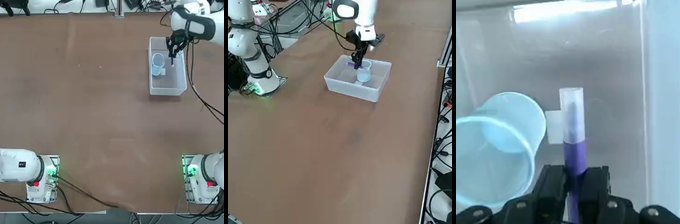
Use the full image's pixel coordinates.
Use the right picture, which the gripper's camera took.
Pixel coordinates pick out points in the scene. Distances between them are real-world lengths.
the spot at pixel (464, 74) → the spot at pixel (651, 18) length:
0.226m
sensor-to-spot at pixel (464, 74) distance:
0.284m
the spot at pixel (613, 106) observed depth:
0.288m
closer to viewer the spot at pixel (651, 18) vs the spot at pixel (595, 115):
the spot at pixel (651, 18)
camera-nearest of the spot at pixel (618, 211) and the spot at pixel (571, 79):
the spot at pixel (618, 211)
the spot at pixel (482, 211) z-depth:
0.103m
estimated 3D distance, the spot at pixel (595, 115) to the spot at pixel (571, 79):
0.054m
